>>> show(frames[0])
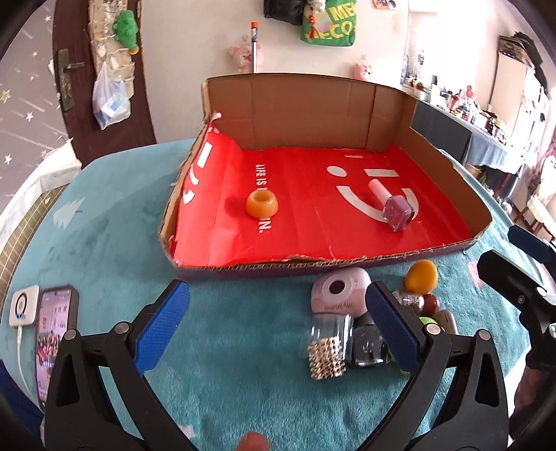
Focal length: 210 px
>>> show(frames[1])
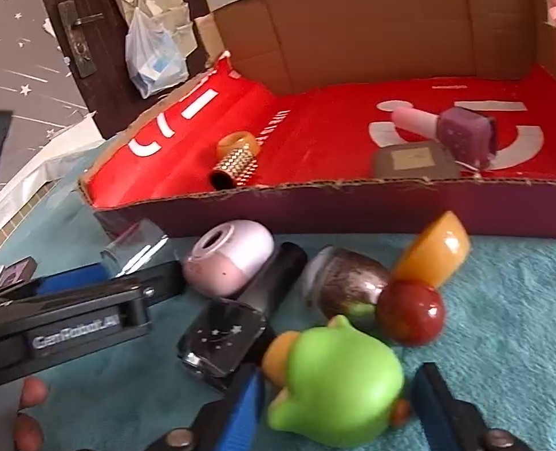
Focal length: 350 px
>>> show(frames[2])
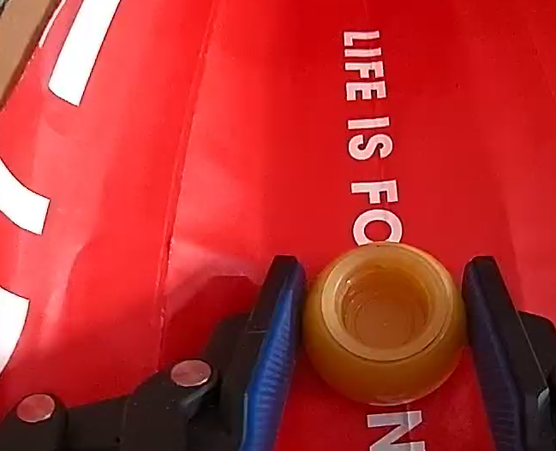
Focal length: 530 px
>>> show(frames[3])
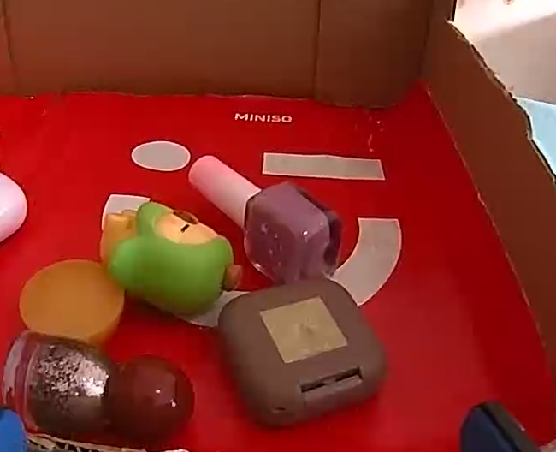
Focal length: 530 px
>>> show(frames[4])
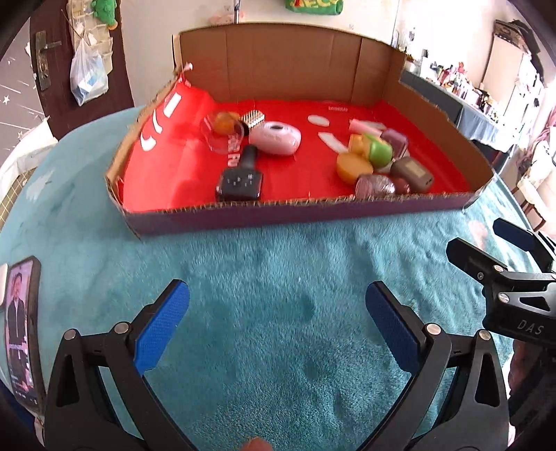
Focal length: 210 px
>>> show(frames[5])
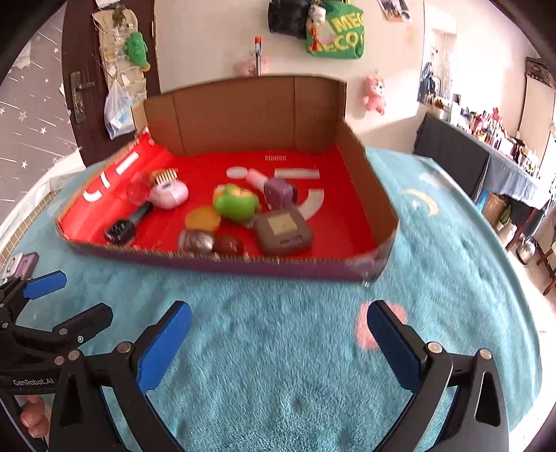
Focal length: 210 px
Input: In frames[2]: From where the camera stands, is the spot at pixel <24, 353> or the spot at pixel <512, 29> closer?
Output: The spot at pixel <24, 353>
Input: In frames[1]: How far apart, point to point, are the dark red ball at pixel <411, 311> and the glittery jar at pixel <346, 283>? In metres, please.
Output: Approx. 0.03m
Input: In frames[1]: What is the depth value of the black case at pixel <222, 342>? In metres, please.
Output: Approx. 0.13m
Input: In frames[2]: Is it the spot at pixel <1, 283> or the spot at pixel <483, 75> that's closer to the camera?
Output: The spot at pixel <1, 283>
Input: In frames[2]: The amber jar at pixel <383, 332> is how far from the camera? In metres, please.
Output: Approx. 0.11m
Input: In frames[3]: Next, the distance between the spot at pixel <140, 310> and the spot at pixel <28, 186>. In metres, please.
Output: Approx. 0.11m
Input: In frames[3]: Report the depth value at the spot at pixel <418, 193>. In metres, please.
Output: Approx. 0.26m
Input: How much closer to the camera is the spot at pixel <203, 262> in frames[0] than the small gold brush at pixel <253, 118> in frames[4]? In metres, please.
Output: 0.04m
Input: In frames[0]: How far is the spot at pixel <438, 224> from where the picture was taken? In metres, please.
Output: Approx. 0.24m
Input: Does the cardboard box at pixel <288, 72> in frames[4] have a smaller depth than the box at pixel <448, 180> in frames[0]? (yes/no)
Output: No
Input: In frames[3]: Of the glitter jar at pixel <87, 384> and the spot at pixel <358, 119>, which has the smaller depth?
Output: The glitter jar at pixel <87, 384>
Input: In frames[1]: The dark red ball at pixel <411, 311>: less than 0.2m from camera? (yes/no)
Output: Yes
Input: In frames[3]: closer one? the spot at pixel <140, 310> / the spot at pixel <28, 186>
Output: The spot at pixel <140, 310>
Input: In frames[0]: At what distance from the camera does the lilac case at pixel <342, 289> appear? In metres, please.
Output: Approx. 0.15m
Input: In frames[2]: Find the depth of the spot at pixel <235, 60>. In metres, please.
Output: Approx. 0.16m
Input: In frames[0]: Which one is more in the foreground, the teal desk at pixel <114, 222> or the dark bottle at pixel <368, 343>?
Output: The dark bottle
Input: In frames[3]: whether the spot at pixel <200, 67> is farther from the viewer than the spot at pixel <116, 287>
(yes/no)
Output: Yes
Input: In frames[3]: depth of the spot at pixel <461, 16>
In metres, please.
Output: Approx. 1.29m
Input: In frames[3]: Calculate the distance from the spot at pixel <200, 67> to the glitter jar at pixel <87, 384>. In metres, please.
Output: Approx. 0.24m
